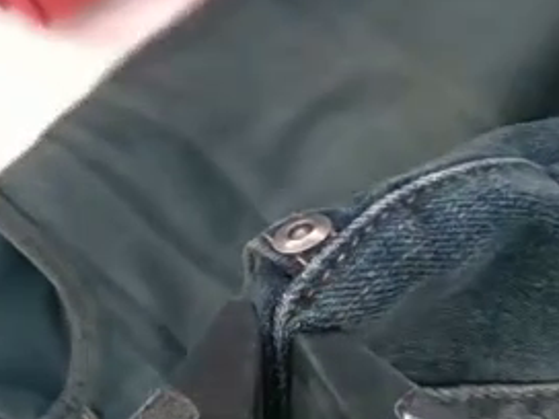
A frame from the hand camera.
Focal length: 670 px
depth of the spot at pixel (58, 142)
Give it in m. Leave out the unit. 0.357
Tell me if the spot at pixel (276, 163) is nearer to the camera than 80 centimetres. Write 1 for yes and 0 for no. 1
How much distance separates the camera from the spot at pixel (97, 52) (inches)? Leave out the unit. 14.9
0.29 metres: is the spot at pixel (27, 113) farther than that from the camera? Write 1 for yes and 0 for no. 1
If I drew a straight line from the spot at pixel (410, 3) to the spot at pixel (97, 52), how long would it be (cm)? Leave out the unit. 17.7
